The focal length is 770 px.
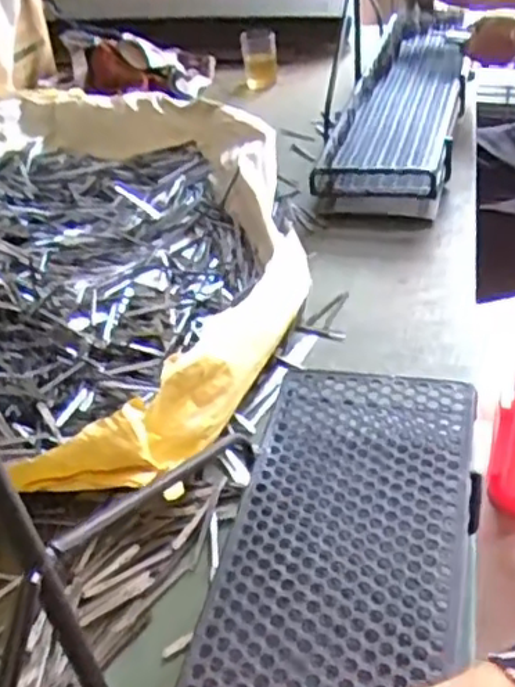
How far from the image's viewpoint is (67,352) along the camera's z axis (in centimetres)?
69.5

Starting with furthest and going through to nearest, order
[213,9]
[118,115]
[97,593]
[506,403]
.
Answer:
[213,9]
[506,403]
[118,115]
[97,593]

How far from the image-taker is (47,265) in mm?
870

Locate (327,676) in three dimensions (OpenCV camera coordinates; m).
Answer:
(0.046, 0.216, 0.506)

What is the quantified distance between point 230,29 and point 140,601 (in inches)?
45.47

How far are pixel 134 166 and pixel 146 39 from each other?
426 millimetres

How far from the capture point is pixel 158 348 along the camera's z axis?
2.405 feet

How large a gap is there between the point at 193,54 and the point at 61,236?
67.4cm

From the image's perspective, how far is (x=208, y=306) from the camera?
0.806 meters

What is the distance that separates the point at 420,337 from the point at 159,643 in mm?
372

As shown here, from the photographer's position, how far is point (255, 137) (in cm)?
104.8

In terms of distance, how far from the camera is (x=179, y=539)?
572 millimetres

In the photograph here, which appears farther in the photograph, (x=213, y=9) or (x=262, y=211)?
(x=213, y=9)

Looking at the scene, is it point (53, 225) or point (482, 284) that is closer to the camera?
point (53, 225)

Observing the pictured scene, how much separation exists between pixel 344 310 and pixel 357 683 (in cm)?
38.3

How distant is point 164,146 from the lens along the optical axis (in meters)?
1.203

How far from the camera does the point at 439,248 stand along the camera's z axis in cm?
85.5

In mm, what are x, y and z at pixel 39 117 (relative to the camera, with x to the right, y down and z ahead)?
(-344, -358, 1219)

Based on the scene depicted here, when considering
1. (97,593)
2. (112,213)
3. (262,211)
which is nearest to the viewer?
(97,593)

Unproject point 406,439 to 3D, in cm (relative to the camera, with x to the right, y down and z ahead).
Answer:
(10.5, 6.7, 54.1)

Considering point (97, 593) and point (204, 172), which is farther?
point (204, 172)

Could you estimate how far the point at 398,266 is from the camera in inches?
33.62

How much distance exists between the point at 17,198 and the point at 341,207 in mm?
414
